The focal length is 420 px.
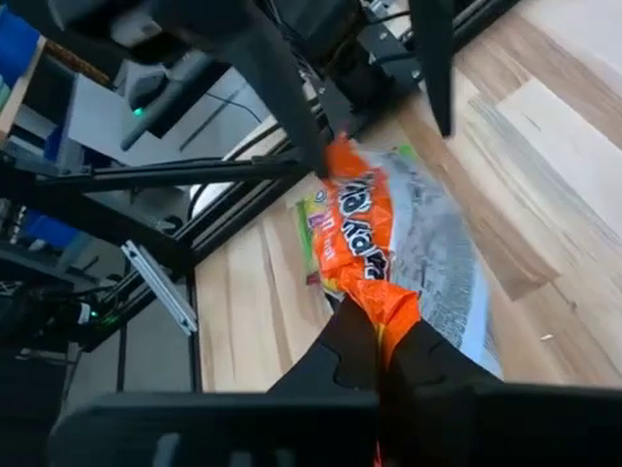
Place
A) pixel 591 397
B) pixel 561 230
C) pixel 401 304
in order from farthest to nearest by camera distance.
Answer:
pixel 561 230 → pixel 401 304 → pixel 591 397

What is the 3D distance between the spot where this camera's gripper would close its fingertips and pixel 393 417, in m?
0.038

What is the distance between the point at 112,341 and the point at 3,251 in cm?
194.7

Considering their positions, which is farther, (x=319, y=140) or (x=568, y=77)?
(x=568, y=77)

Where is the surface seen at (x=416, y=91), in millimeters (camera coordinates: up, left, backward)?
(171, -127, -500)

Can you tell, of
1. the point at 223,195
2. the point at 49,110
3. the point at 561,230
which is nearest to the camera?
the point at 561,230

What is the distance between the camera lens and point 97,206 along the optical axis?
1.721ft

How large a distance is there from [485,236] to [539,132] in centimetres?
10.8

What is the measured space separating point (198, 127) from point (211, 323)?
263.4 centimetres

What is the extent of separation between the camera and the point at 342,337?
76 mm

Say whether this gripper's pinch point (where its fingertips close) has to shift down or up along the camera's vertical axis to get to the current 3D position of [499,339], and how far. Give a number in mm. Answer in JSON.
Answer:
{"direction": "down", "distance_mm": 63}

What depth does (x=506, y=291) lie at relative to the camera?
33.3 centimetres

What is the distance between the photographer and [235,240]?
0.612 metres

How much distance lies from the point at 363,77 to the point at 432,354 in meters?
0.471

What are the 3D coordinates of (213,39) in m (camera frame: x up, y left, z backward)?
(0.070, 0.035, -0.152)

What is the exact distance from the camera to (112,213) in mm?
538

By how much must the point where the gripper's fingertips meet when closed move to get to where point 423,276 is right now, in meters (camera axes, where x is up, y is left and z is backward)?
(0.007, -0.018, -0.009)

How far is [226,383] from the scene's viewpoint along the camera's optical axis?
495 mm

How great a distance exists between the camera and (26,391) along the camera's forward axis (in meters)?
2.401

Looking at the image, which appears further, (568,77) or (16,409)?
(16,409)

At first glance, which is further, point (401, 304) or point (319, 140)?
point (319, 140)

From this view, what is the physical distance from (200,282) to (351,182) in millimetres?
525

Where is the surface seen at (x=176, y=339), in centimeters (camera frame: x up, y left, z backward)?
(-15.1, 19.1, -60.0)

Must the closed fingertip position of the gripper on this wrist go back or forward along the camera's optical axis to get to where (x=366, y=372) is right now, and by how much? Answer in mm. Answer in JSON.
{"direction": "back", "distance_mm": 45}

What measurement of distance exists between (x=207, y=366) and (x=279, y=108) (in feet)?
1.481

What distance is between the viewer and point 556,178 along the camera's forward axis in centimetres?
34.4

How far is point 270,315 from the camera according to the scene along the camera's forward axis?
0.497m
